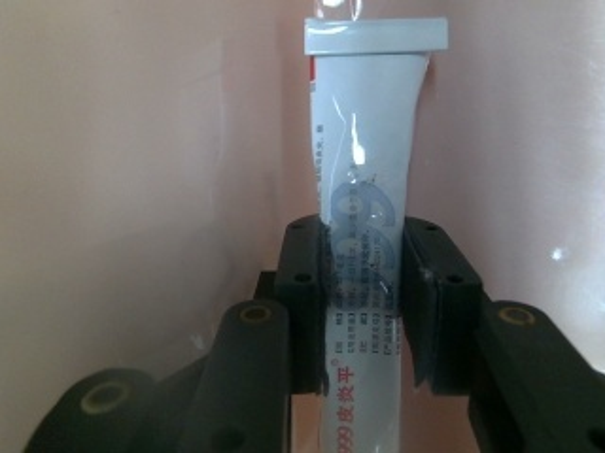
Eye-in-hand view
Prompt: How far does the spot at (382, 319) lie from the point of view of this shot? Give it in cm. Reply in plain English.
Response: Along the camera's viewing axis, the spot at (382, 319) is 9.7 centimeters out.

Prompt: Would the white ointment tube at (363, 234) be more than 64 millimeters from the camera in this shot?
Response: yep

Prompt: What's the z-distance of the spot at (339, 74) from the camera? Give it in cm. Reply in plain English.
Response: Relative to the camera, the spot at (339, 74) sits at a depth of 8.8 centimeters.

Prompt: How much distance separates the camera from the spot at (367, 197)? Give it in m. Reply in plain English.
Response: In this image, the depth of the spot at (367, 197) is roughly 0.093 meters.

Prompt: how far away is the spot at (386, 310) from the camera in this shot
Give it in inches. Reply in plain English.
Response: Along the camera's viewing axis, the spot at (386, 310) is 3.8 inches out.

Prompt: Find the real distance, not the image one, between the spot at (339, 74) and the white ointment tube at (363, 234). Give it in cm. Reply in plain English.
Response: Between the spot at (339, 74) and the white ointment tube at (363, 234), the distance is 3.6 centimeters.

